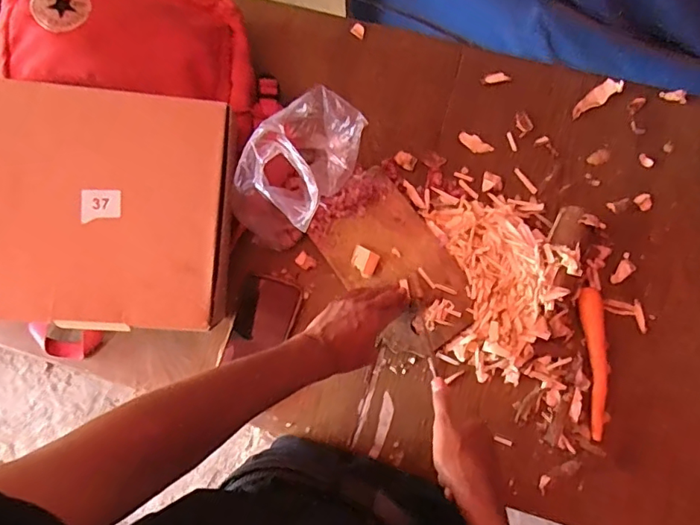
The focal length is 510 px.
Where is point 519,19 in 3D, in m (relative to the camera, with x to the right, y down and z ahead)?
(0.348, -0.496, 1.033)

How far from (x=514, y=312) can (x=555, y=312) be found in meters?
0.050

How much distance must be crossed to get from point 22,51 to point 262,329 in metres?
0.471

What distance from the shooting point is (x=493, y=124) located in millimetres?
728

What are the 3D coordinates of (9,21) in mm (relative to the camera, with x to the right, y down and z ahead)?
(-407, -288, 625)

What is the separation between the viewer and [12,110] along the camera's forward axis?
0.553m

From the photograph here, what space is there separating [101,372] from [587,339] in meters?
0.633

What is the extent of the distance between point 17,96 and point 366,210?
0.414m

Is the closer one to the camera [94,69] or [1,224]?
[1,224]

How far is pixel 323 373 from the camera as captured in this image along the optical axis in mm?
532

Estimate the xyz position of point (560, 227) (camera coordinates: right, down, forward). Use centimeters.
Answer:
(27.7, -4.7, 66.2)

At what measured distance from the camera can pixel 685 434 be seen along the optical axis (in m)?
0.609

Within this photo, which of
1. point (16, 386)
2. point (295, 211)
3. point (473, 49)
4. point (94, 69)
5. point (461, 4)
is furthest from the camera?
point (16, 386)

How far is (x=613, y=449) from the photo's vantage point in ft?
2.001

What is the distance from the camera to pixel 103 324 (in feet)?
1.866

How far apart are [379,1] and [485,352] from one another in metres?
0.841

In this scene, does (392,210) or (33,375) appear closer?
(392,210)

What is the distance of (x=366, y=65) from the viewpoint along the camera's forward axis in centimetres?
76.6

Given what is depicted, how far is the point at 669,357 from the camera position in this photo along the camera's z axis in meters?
0.632

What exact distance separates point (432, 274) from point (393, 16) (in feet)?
2.390

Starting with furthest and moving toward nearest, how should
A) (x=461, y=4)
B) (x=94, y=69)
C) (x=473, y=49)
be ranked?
(x=461, y=4)
(x=473, y=49)
(x=94, y=69)

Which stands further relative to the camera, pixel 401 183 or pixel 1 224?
pixel 401 183

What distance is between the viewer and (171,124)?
0.569m
